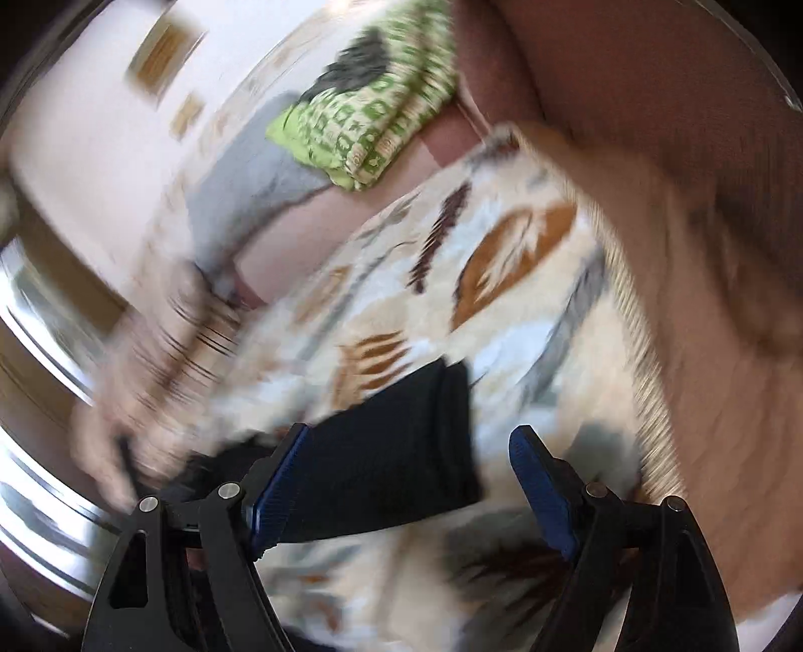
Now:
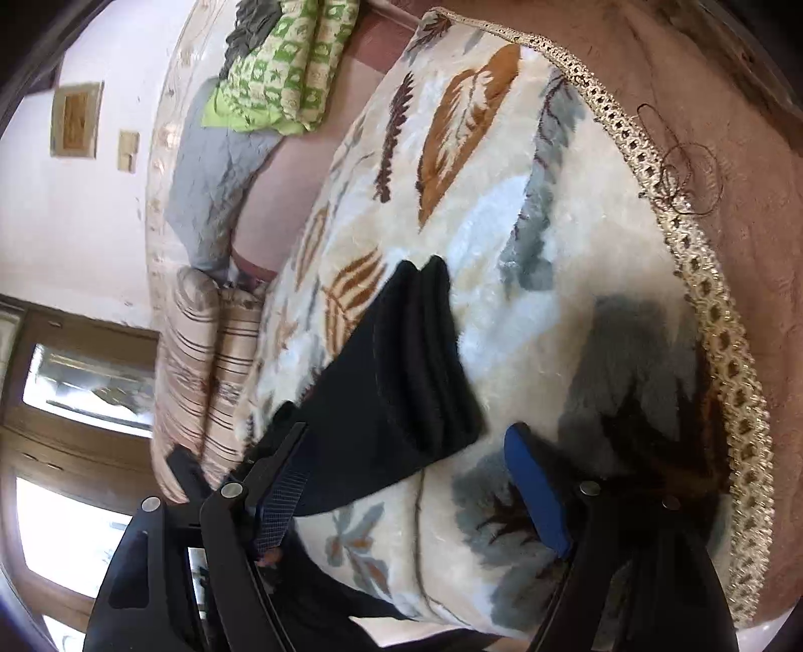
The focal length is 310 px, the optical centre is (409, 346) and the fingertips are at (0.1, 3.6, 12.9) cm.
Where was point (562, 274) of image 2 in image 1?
[563, 402]
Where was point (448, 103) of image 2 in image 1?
[500, 231]
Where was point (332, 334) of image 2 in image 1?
[337, 390]
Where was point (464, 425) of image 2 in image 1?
[474, 485]
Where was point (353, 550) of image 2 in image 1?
[304, 584]
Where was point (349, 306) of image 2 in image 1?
[364, 372]
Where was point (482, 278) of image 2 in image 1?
[502, 388]
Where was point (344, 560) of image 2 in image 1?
[288, 592]
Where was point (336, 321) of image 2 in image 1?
[344, 379]
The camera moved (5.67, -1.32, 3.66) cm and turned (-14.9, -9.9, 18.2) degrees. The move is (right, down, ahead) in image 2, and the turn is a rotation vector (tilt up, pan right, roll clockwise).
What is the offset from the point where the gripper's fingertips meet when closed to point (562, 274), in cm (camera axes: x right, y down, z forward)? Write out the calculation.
Match in image 1: (563, 402)
Lens distortion: too large to triangulate
Depth by eye ≈ 10.9 cm
Right of the camera ≈ 6.0 cm
Down from the camera ≈ -2.8 cm
Offset = (right, down, depth) − fingertips = (6.0, -2.8, 10.9) − (0.1, 3.6, 12.9) = (5.9, -6.4, -2.0) cm
Is that point where the fingertips would close? no
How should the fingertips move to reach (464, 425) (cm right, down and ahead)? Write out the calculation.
Match in image 1: (474, 485)
Lens distortion: too large to triangulate
Depth by eye ≈ 13.2 cm
Right of the camera ≈ 2.5 cm
Down from the camera ≈ 3.5 cm
Offset = (right, down, depth) − fingertips = (2.5, 3.5, 13.2) − (0.1, 3.6, 12.9) = (2.4, -0.1, 0.3) cm
Is that point where the fingertips would close? maybe
